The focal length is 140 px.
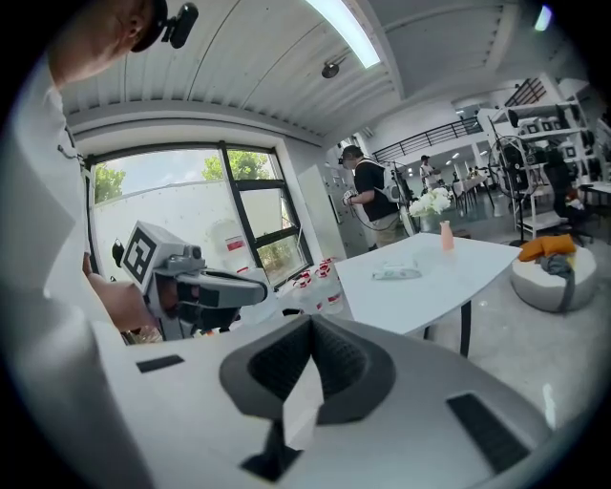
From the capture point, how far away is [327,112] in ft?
6.743

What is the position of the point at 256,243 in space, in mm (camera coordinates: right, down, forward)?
(-691, 14, 1779)

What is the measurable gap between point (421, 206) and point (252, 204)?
197.7 cm

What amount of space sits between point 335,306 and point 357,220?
1.548 metres

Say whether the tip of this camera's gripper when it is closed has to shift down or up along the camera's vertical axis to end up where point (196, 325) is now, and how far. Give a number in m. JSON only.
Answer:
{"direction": "down", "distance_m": 0.067}

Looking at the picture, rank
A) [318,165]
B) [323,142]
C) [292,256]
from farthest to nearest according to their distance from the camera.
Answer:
[323,142], [292,256], [318,165]

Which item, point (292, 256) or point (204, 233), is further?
point (292, 256)

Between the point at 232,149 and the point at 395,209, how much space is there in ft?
7.592

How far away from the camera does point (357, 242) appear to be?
232.5 centimetres

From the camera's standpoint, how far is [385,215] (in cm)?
138.7

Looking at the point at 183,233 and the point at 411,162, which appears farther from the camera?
the point at 411,162

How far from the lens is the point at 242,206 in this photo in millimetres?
1710

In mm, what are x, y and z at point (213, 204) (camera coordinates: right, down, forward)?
(-1171, -451, 1519)

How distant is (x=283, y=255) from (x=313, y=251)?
0.523 meters

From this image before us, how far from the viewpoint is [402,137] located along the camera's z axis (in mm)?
5211

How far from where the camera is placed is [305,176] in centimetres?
205.9

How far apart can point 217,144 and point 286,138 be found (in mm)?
1179

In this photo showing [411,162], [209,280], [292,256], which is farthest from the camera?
[411,162]

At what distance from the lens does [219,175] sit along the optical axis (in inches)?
62.94

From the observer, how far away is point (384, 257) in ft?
2.516

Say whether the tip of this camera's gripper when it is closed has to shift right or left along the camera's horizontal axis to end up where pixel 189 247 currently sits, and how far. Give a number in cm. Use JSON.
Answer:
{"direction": "left", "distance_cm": 16.9}

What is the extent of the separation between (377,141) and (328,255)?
7.286 metres

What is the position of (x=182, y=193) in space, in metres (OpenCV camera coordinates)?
(-1.447, -0.553, 1.268)

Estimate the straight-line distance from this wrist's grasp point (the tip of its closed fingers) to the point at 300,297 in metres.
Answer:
1.458

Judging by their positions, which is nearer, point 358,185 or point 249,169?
point 358,185

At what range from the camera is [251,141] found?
187.6cm

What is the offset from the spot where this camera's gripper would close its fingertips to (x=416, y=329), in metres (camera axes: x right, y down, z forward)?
(0.259, 0.155, 0.154)
